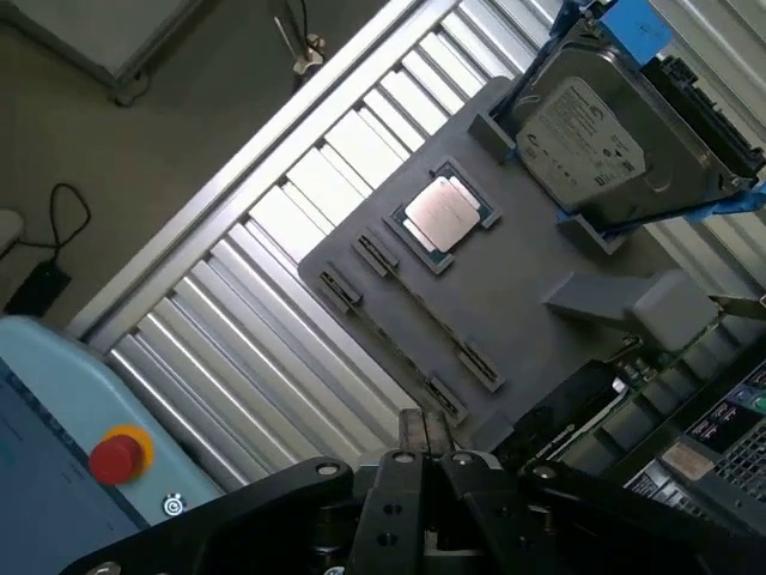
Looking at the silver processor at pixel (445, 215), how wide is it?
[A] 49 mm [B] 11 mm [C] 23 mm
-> A
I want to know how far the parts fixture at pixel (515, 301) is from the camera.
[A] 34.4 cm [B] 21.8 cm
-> A
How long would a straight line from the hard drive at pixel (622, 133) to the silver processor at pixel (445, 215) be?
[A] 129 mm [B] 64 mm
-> A
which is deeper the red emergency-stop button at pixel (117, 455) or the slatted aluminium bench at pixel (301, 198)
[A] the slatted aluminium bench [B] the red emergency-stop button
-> A
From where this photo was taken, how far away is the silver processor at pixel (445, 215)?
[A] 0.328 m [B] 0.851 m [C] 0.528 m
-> A
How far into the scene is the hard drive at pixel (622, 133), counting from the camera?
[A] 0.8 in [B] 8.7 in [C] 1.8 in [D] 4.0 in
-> B
